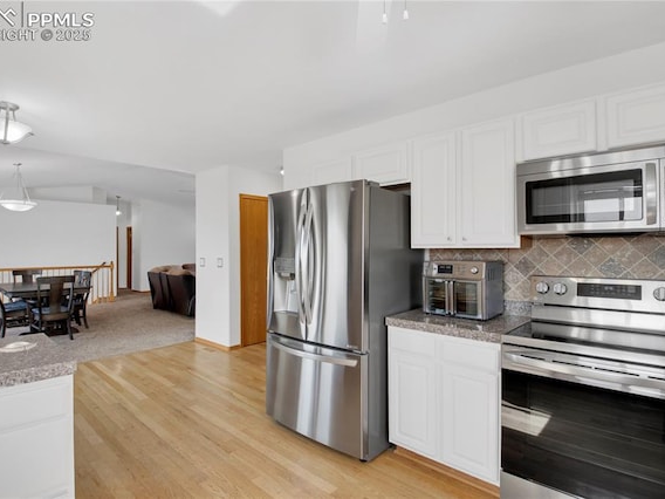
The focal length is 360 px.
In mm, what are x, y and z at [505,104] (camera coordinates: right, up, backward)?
(1186, 996, -2499)

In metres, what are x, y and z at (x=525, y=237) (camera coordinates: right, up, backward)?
(1.23, 0.08, -2.34)

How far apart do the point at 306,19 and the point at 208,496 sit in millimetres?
2599

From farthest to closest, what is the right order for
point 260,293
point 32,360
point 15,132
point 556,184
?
point 260,293 → point 15,132 → point 556,184 → point 32,360

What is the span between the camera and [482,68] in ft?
7.39

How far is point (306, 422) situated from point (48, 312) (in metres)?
4.85

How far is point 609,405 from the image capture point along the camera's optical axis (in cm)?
163

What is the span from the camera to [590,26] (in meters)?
1.85

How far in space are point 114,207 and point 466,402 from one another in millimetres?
9908

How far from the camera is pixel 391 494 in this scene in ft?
6.68

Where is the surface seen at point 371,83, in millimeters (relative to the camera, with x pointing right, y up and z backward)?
(264, 1128, -2441)

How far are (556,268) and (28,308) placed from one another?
676cm

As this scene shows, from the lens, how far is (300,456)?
2406 millimetres

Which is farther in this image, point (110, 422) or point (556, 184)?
point (110, 422)

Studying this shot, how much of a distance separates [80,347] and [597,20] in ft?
20.5

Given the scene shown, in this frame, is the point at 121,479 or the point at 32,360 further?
the point at 121,479

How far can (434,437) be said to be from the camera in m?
2.22

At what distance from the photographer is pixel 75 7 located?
5.29ft

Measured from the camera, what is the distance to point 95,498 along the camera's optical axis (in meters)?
1.94

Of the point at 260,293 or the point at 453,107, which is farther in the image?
the point at 260,293

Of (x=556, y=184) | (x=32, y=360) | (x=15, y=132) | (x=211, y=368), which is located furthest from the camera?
(x=211, y=368)

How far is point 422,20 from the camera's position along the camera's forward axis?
178 cm

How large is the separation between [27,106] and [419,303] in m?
3.44
